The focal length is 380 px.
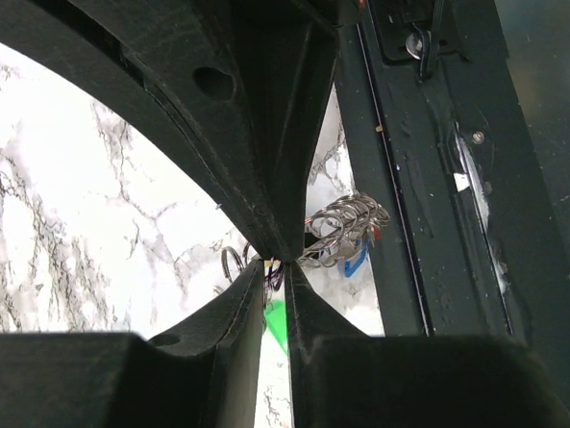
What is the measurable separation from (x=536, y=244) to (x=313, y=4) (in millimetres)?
298

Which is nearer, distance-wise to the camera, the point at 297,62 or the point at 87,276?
the point at 297,62

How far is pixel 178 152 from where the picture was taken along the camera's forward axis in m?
0.103

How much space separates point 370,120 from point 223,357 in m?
0.311

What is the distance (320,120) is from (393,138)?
0.221 m

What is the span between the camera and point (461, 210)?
31.7cm

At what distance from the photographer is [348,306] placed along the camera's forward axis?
303 mm

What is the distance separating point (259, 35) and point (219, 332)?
0.080 meters

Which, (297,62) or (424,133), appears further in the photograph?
(424,133)

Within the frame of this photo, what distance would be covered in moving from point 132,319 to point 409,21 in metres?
0.357

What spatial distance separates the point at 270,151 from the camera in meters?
0.114

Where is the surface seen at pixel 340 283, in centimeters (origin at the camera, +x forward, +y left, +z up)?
(30.6, -4.6, -5.7)

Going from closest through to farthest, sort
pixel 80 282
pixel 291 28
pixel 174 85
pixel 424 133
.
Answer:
1. pixel 174 85
2. pixel 291 28
3. pixel 80 282
4. pixel 424 133

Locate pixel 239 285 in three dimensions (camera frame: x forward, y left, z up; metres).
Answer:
(0.115, 0.014, -0.022)

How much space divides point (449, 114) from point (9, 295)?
15.98 inches

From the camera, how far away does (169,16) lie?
64mm

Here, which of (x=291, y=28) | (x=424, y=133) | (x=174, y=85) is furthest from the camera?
(x=424, y=133)

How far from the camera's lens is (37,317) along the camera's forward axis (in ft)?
1.002

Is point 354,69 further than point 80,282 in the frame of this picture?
Yes

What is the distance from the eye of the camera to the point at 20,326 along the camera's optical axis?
0.998ft

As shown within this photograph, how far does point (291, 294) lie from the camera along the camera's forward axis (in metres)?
0.107

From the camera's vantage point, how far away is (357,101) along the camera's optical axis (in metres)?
0.345

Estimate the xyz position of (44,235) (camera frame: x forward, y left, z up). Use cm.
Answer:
(31.9, 20.4, -1.8)
